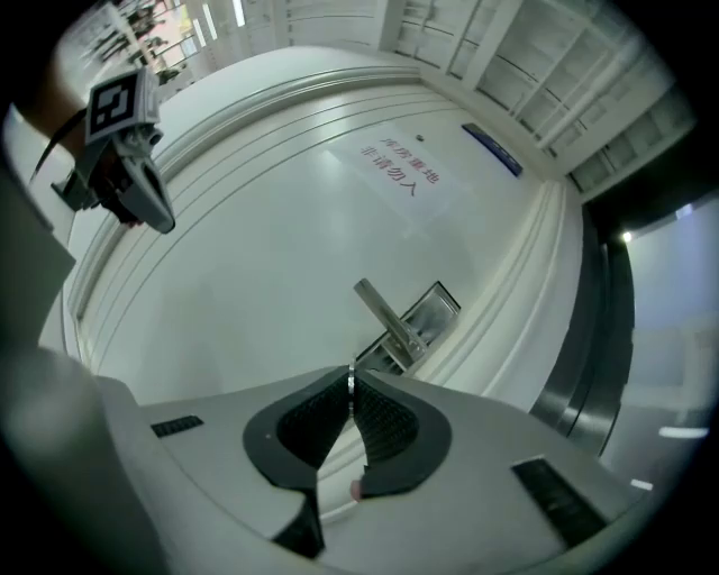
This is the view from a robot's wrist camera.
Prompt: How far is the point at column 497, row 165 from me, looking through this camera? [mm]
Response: 412mm from the camera.

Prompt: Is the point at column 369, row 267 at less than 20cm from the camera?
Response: no

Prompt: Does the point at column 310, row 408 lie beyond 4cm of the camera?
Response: yes

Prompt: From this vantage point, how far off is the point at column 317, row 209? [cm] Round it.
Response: Roughly 31cm.

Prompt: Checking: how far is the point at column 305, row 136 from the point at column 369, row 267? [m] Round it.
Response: It's about 0.41m.

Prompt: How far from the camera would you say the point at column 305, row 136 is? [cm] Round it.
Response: It's roughly 36cm from the lens.

